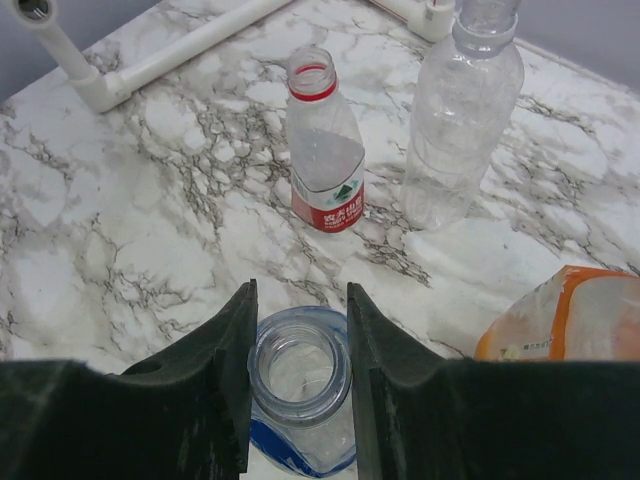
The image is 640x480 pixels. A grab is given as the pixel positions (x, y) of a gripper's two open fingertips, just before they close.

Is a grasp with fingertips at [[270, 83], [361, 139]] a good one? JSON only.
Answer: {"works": true}

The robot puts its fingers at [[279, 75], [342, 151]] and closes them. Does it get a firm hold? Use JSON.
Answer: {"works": true}

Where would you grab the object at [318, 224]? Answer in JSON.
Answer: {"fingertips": [[272, 125], [364, 115]]}

